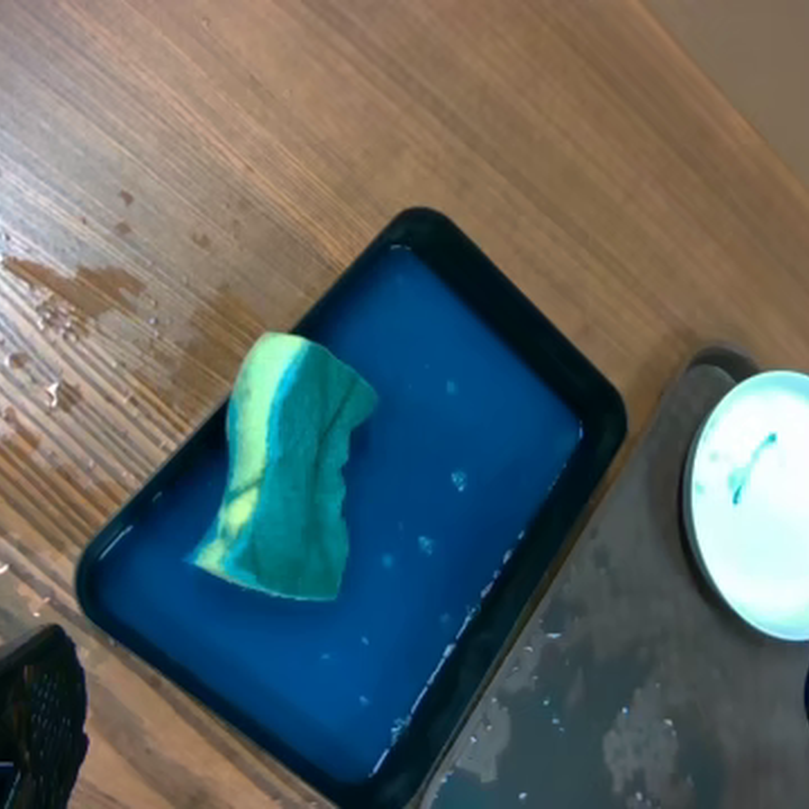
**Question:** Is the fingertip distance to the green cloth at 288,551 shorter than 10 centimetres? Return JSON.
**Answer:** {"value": false}

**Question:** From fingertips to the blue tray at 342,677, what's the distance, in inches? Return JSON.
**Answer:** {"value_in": 11.7}

